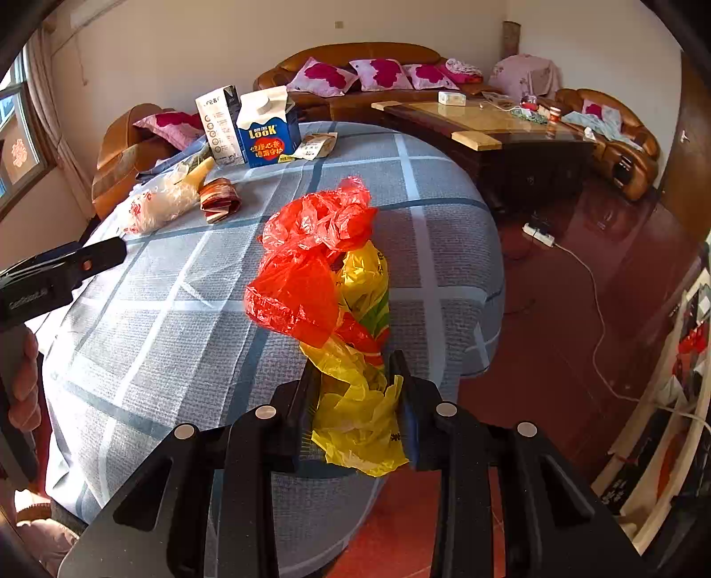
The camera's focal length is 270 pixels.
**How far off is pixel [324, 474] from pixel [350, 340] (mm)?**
67 millimeters

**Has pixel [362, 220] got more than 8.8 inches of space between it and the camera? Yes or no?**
no

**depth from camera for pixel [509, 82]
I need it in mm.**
2118 millimeters

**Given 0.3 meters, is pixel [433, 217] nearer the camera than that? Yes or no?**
yes

